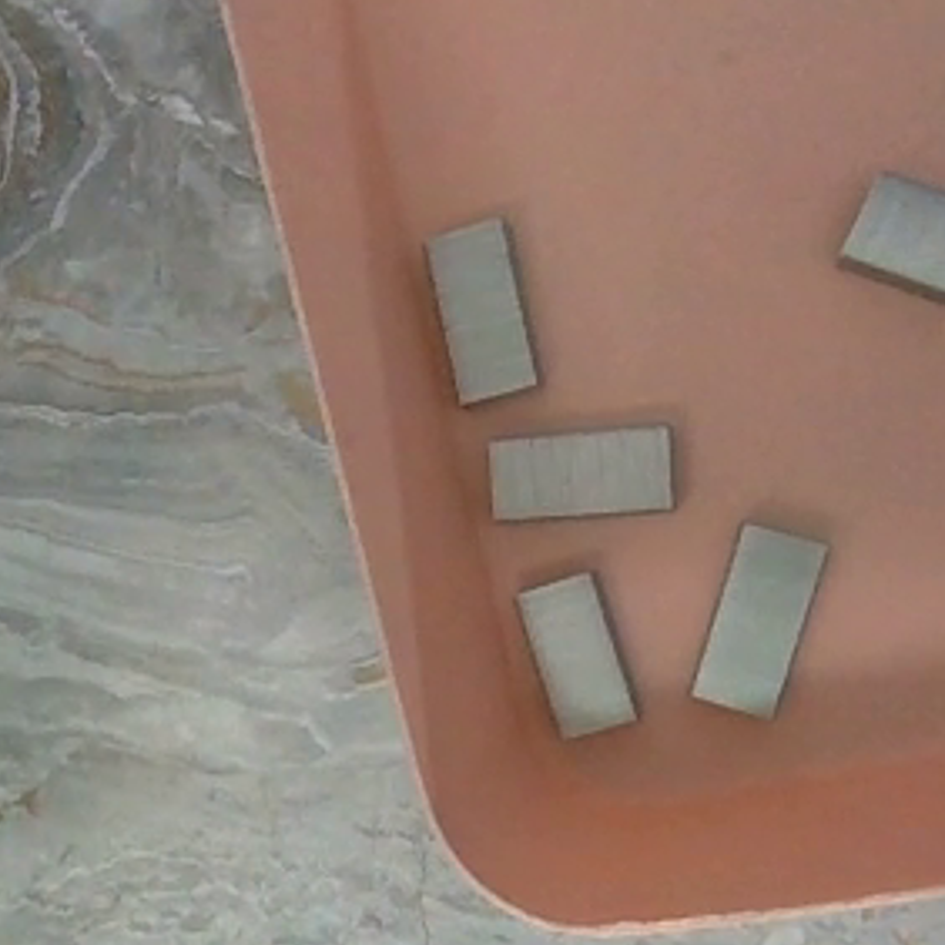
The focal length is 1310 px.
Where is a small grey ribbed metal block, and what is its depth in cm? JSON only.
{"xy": [923, 239], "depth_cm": 17.5}
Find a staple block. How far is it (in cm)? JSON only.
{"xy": [477, 256], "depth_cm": 19.9}
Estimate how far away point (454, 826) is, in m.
0.169
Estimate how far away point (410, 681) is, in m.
0.168
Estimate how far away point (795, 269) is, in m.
0.187
